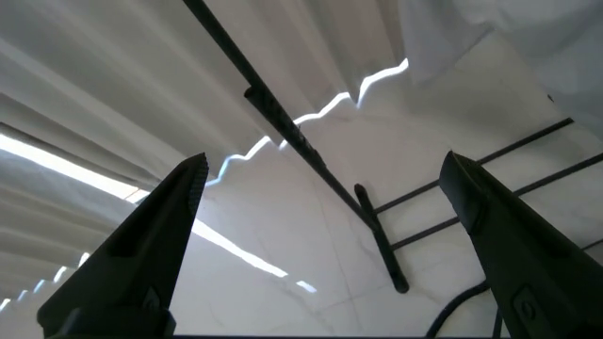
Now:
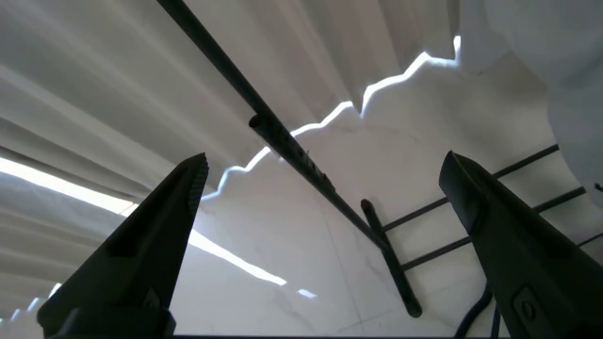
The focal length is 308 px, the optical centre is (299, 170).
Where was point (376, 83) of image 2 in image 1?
[373, 75]
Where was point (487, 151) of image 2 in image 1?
[476, 138]
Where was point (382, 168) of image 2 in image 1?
[375, 155]
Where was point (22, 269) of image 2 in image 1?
[28, 251]
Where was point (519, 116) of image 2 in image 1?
[507, 105]
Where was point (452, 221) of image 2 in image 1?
[440, 205]
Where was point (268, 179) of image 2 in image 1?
[267, 166]
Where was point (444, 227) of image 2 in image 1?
[432, 209]
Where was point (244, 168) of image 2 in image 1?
[244, 156]
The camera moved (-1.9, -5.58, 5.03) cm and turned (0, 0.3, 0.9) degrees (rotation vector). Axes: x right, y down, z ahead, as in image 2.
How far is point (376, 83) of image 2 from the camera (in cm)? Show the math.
Match in image 1: (373, 75)
Lens distortion: small
With the camera's turn undone = (373, 75) rotated by (0, -0.3, -0.9) degrees = (370, 74)
Parallax in y = 74 − 83 = -9 px, too small to triangulate
Depth ≈ 135.1 cm
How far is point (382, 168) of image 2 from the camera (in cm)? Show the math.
Match in image 1: (375, 155)
Lens distortion: small
With the camera's turn undone = (375, 155) rotated by (0, -0.3, -0.9) degrees = (373, 154)
Parallax in y = 154 − 168 = -14 px
Pixels from centre = 154 − 170 = -16 px
Depth = (focal length × move down − pixels from centre × move ahead) ÷ parallax = (308 × (-5.58) − (-16) × 5.03) ÷ (-14) = (-1718.64 − (-80.48)) ÷ (-14) = -1638.16 ÷ (-14) = 117.0 cm
